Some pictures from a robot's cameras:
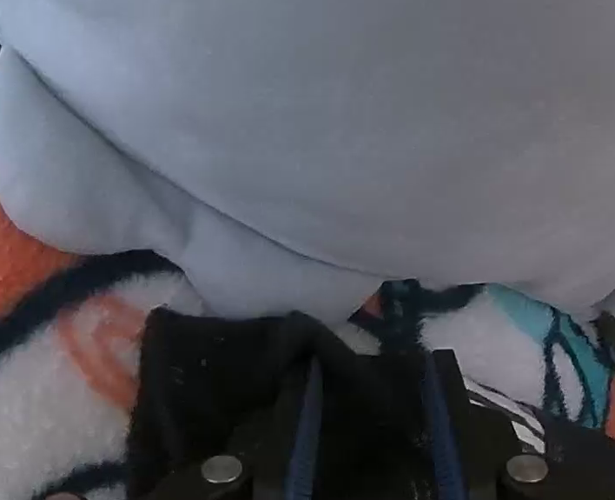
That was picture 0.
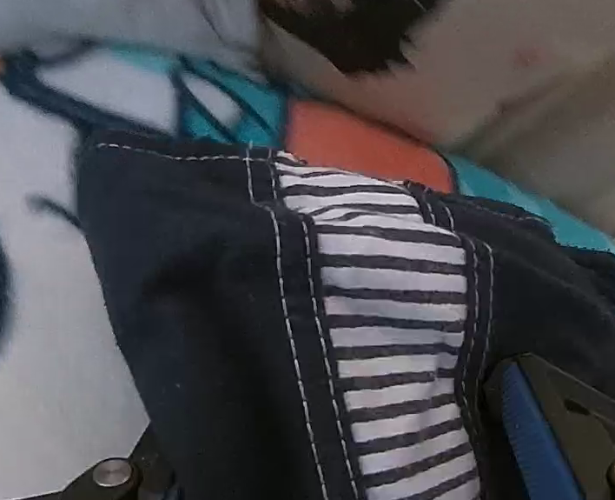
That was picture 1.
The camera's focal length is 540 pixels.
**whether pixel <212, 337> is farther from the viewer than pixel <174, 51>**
No.

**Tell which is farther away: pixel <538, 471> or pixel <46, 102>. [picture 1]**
That would be pixel <46, 102>.

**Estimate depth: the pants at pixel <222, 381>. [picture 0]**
Somewhere near 10.8 centimeters.

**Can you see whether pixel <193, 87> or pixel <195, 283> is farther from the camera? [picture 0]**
The more distant is pixel <195, 283>.

